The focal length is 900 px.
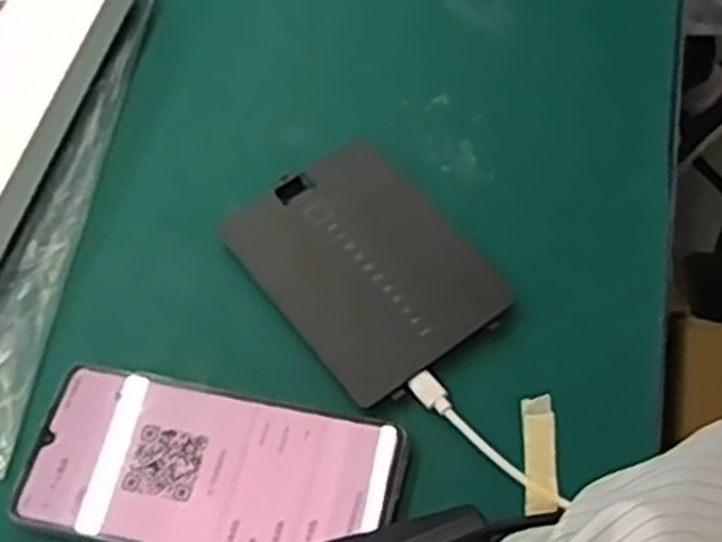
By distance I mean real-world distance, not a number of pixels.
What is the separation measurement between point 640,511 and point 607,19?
0.990 feet

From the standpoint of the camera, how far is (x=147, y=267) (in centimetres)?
42.5

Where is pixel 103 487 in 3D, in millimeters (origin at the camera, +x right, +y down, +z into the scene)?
(-101, 87, 363)

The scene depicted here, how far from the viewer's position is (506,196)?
1.419ft

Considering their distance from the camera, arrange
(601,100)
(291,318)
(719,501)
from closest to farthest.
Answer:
(719,501) → (291,318) → (601,100)

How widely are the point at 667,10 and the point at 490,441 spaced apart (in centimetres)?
25.9

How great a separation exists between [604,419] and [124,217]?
241 mm

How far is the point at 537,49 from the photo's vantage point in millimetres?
474

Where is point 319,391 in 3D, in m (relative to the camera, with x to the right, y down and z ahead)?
(-0.017, 0.051, 0.381)

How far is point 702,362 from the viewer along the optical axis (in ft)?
2.771

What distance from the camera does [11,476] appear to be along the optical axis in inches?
14.78

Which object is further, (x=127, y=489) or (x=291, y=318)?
(x=291, y=318)

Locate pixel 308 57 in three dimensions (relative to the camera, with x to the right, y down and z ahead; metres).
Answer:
(-0.026, -0.110, 0.489)

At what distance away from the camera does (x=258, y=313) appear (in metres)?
0.405

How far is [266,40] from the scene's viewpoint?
498 millimetres

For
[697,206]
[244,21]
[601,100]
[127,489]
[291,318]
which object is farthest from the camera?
[697,206]

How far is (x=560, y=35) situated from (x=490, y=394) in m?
0.209

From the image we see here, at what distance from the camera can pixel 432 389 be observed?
1.234 feet

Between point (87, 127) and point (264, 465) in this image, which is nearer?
point (264, 465)

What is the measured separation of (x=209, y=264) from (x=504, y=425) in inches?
6.11

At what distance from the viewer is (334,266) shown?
409mm

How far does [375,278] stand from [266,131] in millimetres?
109
